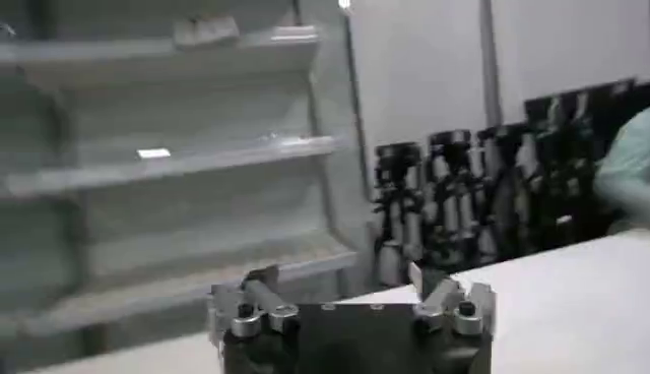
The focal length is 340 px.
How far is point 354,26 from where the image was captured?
5.253 ft

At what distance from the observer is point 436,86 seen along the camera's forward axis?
1778 mm

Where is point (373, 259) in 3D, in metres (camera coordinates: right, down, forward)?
(0.138, 0.199, 0.977)

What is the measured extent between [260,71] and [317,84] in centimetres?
22.9

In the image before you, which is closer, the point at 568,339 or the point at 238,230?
the point at 568,339

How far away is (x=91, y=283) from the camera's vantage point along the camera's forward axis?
114.3 centimetres

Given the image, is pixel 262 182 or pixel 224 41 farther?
pixel 262 182

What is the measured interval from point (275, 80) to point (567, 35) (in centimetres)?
183.8

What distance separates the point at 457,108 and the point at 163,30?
1461 millimetres

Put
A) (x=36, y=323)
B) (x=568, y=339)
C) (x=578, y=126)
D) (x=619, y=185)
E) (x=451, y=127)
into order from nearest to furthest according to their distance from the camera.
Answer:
(x=568, y=339), (x=36, y=323), (x=619, y=185), (x=578, y=126), (x=451, y=127)

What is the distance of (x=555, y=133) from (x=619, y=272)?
3.541ft

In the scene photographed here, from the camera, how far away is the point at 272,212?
4.480 ft

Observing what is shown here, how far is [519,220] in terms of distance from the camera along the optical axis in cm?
134.8

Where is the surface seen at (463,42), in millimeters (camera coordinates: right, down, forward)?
(745, -805, 1802)

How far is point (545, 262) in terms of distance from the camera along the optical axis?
2.047 feet

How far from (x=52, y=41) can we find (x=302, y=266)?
1.171 metres

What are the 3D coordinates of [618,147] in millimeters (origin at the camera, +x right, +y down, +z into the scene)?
(1035, -153, 1178)

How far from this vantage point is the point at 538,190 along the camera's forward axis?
136.1cm

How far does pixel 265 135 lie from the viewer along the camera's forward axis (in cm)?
137.7

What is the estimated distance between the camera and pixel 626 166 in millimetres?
1128

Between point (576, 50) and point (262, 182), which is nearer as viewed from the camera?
point (262, 182)

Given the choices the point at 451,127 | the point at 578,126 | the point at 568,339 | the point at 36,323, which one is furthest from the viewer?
the point at 451,127

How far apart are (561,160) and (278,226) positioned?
1206 millimetres
